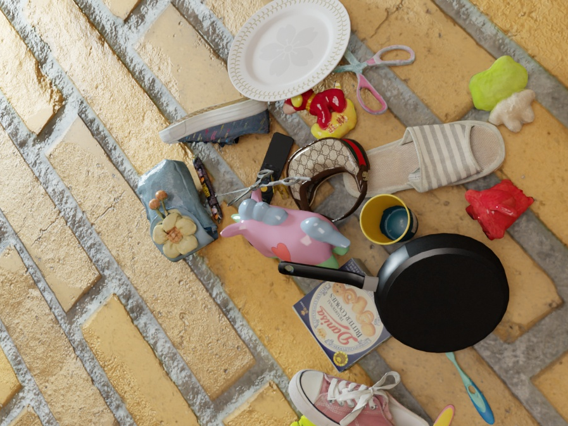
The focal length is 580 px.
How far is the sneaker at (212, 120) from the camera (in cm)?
111.9
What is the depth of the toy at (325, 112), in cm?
103.6
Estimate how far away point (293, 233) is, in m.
0.929
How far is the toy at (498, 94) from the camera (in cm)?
92.2
